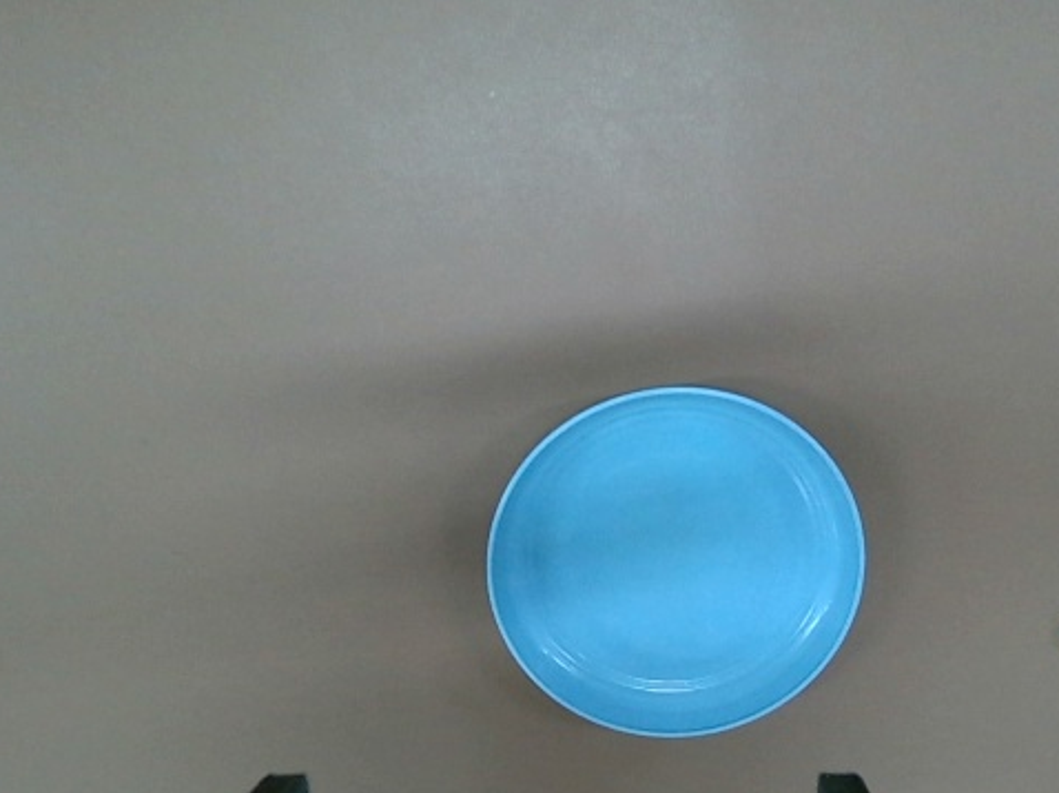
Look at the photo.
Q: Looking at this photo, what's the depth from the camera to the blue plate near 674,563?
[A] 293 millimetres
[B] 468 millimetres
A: [B] 468 millimetres
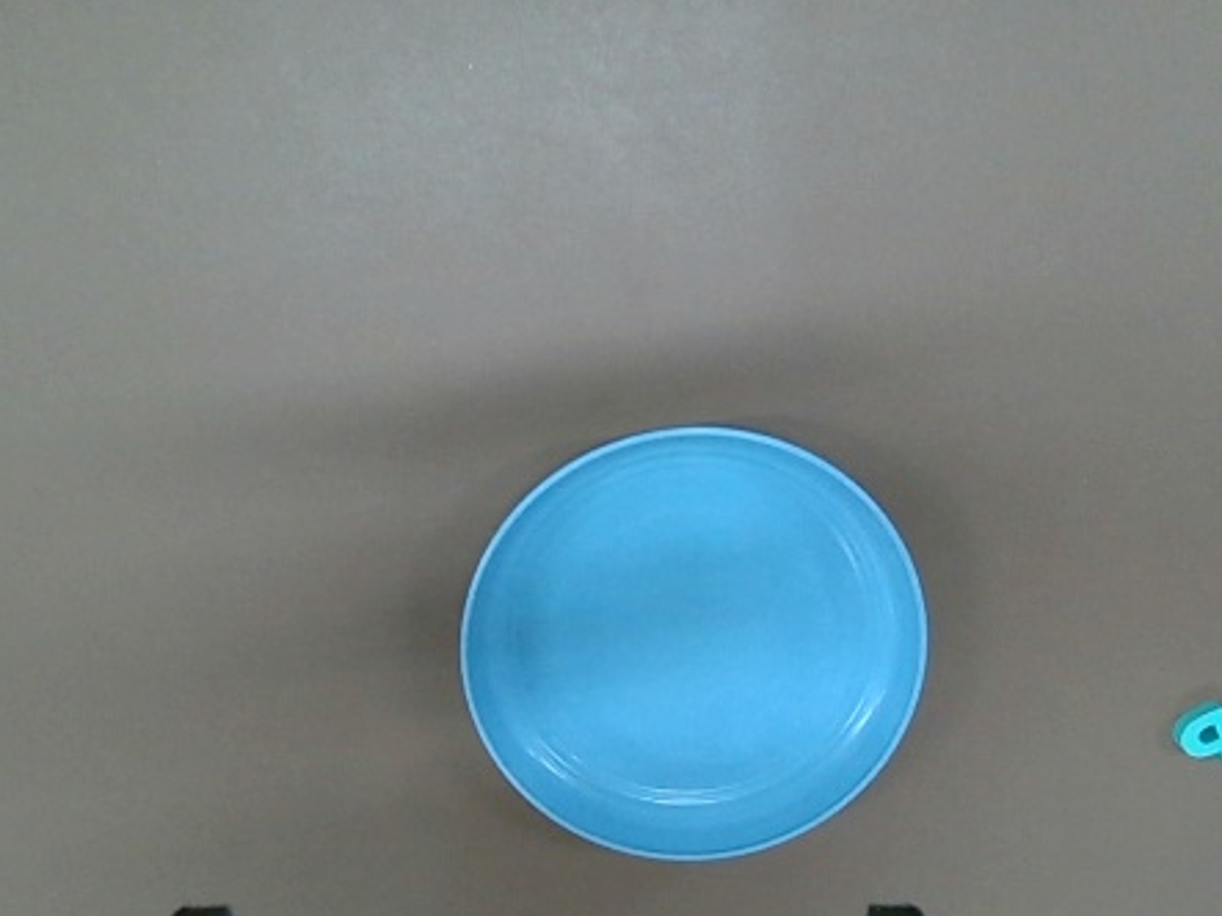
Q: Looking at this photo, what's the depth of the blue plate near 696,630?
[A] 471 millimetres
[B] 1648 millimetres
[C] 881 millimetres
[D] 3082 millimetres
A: [A] 471 millimetres
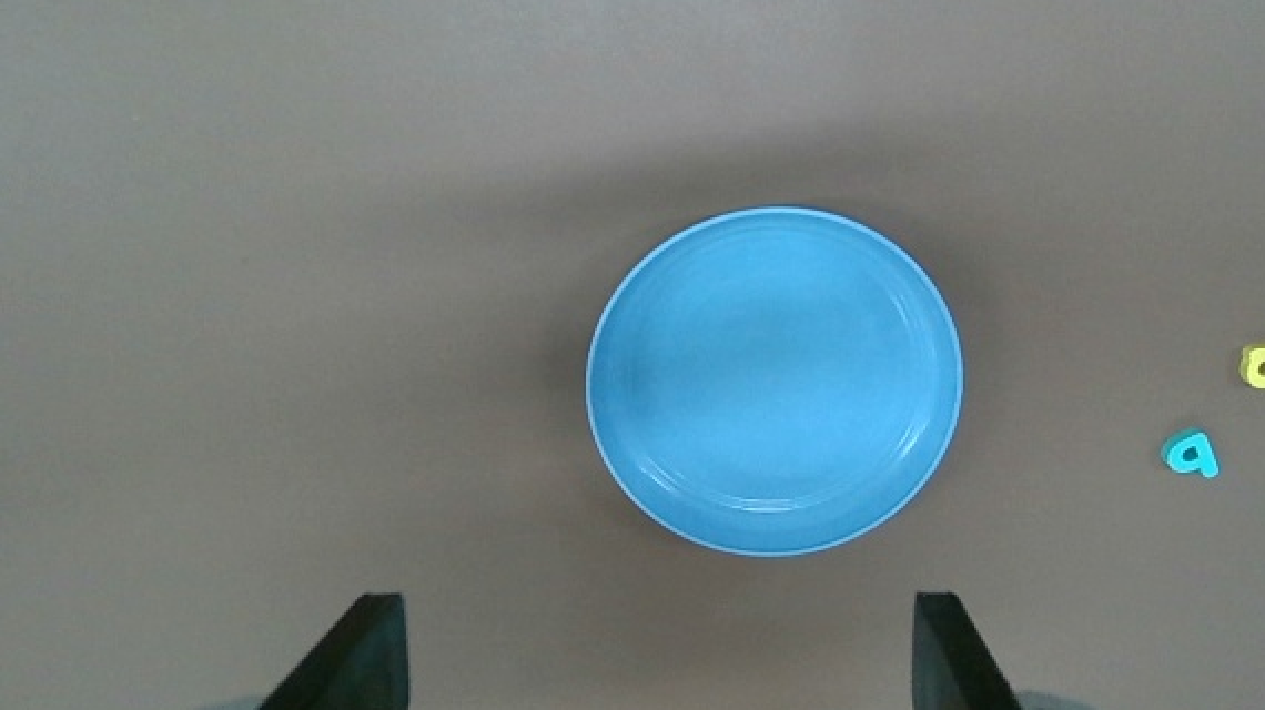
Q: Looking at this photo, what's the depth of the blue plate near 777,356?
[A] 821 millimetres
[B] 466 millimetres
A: [B] 466 millimetres
